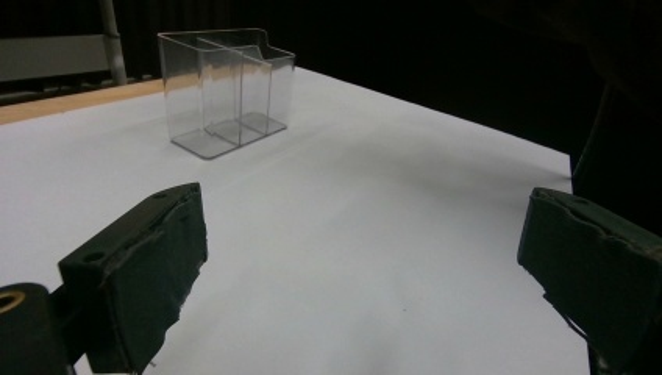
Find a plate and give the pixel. I can't spot any plate.
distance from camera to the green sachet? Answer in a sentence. This photo doesn't show any green sachet.
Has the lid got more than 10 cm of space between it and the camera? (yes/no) I don't see any lid in this image.
